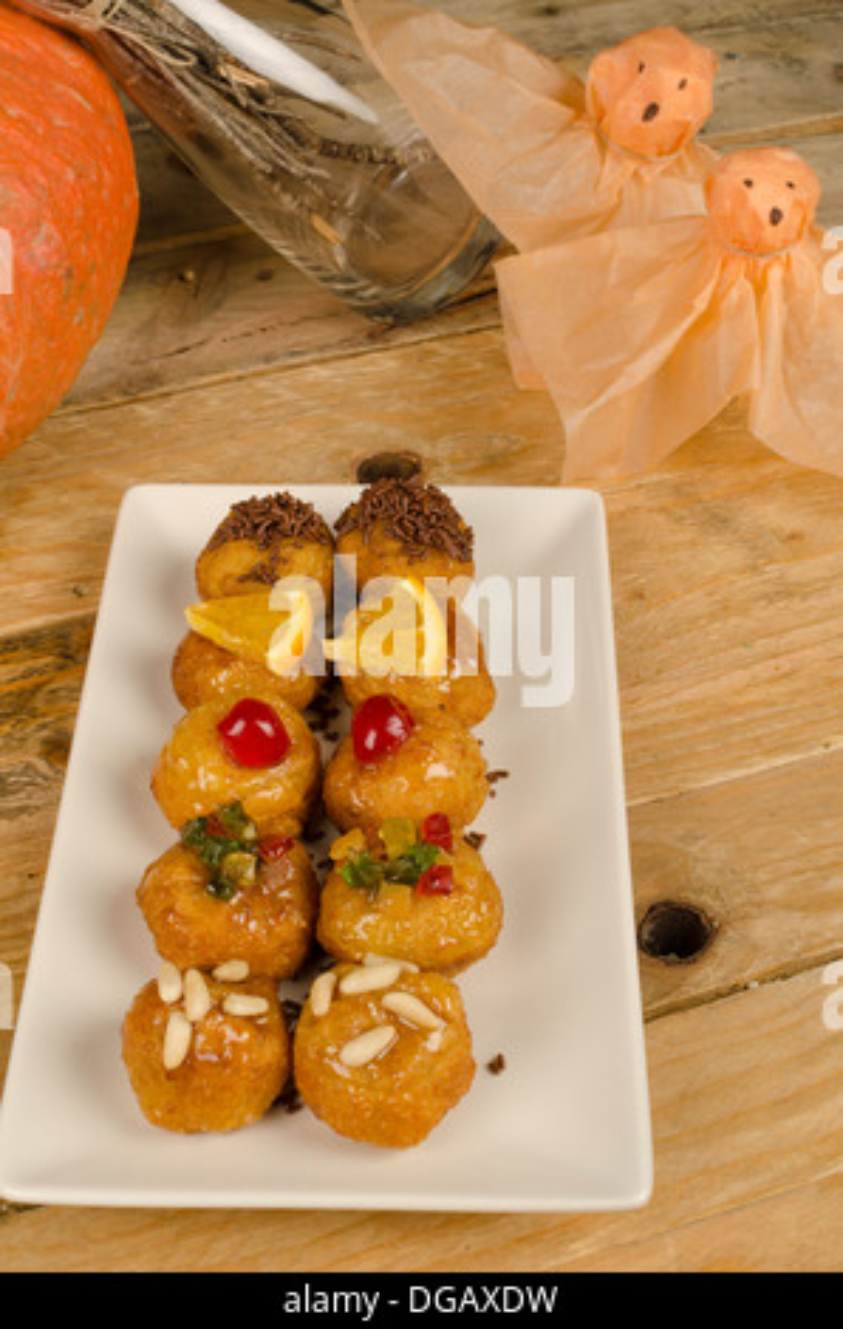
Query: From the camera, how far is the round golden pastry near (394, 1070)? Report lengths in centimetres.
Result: The camera is 55.8 centimetres from the round golden pastry near (394, 1070).
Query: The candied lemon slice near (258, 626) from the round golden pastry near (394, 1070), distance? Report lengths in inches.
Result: About 5.8 inches.
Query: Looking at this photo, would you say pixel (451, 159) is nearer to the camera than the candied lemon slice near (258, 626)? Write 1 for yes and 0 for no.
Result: 0
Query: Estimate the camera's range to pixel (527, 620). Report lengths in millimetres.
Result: That's 687 millimetres.
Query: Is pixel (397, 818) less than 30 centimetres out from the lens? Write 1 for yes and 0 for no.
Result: 0
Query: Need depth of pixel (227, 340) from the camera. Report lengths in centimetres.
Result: 82.6 centimetres.
